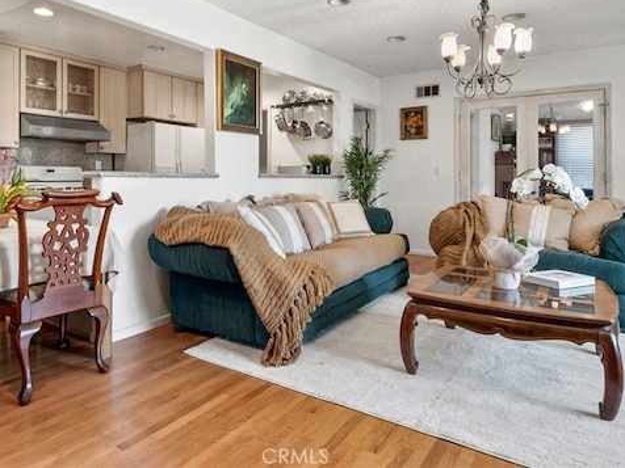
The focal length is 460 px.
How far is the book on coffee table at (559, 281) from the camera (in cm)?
239.5
